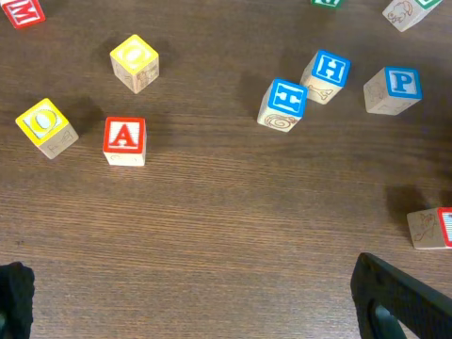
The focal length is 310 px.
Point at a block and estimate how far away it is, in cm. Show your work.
Location: (43, 122)
Endpoints: (30, 108), (65, 149)
Span in the image = √((65 − 30)² + (149 − 108)²) = 54 px
Actual span ≈ 4.2 cm
Depth = focal length × actual span / span in the image = 310 × 4.2 / 54 = 24.1 cm
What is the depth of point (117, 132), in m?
0.235
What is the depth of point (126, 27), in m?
0.304
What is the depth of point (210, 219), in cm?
25.1
